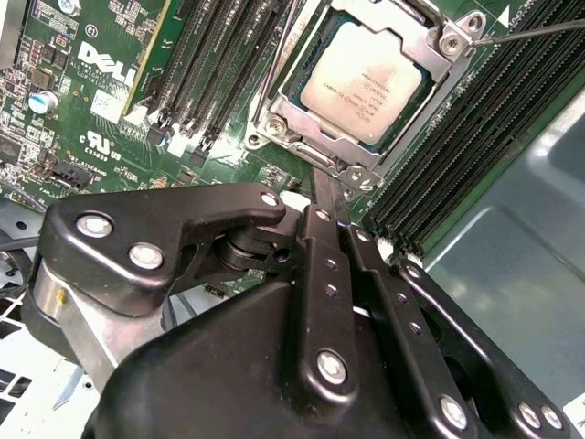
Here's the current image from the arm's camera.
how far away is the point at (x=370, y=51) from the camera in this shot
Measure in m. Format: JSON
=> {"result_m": 0.151}
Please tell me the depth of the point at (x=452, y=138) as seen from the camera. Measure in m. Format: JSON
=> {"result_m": 0.176}
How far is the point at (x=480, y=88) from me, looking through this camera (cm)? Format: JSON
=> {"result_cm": 16.3}
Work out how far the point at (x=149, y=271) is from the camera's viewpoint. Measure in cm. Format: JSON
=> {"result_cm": 6.6}
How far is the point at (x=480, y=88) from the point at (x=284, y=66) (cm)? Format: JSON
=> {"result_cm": 8.9}
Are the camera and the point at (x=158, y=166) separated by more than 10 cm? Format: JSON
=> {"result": true}
